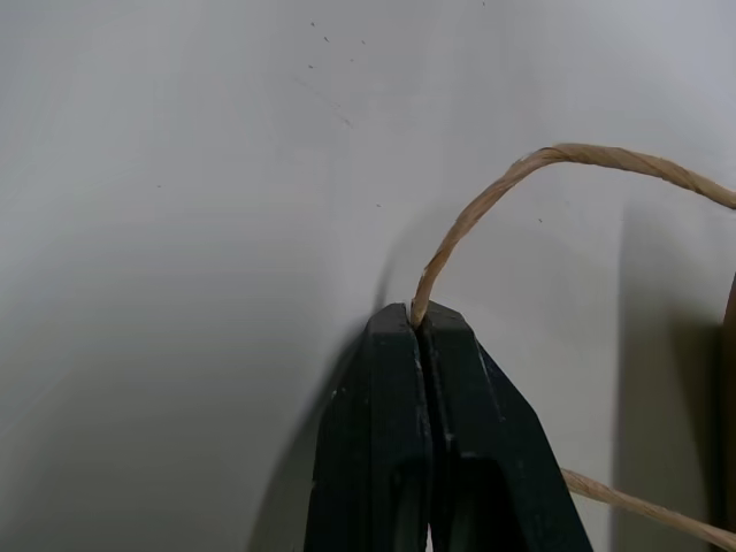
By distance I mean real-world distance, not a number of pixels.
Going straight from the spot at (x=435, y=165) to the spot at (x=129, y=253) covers 3in.
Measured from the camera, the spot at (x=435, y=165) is 4in away.
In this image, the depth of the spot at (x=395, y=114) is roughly 4in.
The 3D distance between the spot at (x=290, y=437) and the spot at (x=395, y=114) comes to 3in.
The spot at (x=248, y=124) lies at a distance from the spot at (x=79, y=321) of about 2in.
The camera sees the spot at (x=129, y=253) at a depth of 3in.
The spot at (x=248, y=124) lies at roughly 4in from the camera.
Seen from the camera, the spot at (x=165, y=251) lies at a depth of 3in.
